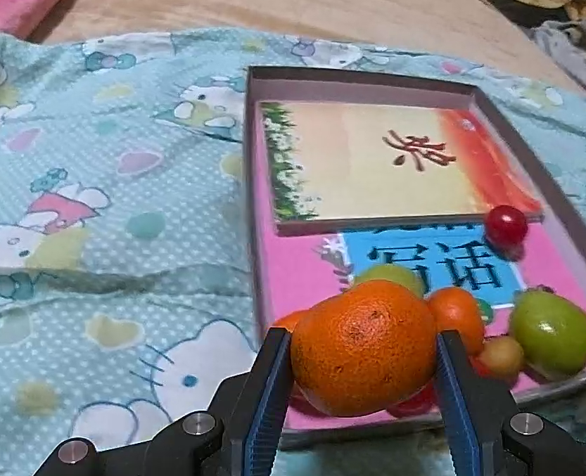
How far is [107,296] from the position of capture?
22.5 centimetres

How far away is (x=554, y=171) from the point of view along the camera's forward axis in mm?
342

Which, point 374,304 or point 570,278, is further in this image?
point 570,278

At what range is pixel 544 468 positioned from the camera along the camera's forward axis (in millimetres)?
58

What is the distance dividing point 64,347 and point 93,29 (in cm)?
43.0

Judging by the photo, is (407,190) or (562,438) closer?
(562,438)

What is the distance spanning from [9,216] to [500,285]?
32.0cm

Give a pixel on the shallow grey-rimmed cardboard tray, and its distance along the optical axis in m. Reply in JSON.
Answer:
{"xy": [546, 178], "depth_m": 0.295}

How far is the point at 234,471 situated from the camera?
7.2 cm

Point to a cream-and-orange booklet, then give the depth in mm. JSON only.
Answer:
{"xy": [377, 167], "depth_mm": 302}

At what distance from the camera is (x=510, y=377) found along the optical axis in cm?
19.1

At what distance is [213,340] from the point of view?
21.3 cm

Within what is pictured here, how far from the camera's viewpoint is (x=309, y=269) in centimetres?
24.9

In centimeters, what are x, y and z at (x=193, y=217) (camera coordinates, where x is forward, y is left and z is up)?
(24.8, 5.8, 1.2)

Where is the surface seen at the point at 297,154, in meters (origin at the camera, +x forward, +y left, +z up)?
(0.304, -0.003, 0.059)

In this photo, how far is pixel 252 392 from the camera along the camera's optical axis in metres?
0.091

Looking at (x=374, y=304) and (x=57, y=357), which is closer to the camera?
(x=374, y=304)

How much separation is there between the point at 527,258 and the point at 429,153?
11.2 cm

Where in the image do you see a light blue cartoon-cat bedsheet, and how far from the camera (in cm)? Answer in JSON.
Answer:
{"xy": [46, 199], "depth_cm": 25.2}

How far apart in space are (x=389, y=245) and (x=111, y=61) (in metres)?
0.321
